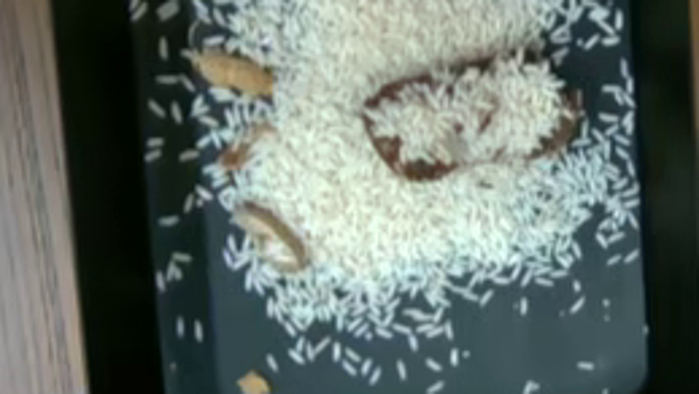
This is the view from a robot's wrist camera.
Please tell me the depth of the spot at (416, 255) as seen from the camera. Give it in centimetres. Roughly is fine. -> ~31cm
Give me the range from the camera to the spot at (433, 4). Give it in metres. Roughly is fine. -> ~0.30m
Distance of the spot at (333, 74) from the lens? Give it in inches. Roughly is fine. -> ~12in
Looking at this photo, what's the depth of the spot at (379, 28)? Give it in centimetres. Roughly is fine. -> ~30cm
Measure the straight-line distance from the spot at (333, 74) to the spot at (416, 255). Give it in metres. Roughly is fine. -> ~0.07m
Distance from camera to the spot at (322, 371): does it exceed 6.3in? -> Yes
